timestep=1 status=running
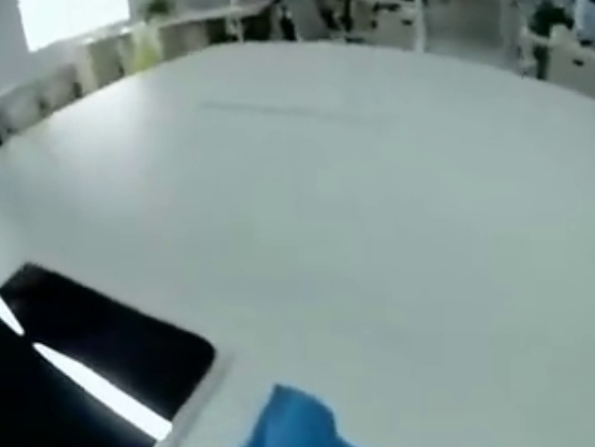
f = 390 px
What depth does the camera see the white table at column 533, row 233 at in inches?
11.3 inches
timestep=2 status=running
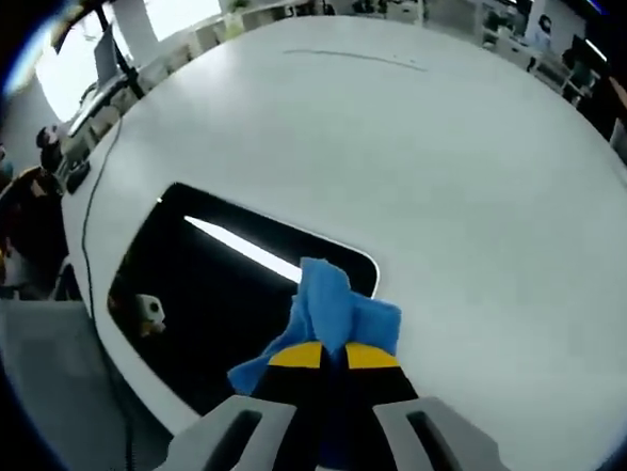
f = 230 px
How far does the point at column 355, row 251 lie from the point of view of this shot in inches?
5.8 inches
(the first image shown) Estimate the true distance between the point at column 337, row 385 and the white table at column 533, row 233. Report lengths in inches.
8.8 inches
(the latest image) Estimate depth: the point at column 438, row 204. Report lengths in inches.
6.4 inches
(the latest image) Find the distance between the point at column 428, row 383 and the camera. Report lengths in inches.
4.2 inches
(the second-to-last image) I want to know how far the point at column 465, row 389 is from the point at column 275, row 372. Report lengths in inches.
4.1 inches
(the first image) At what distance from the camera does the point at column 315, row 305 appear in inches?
9.2 inches
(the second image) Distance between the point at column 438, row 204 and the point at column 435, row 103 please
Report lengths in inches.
6.8 inches
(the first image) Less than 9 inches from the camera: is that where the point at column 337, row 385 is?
Yep
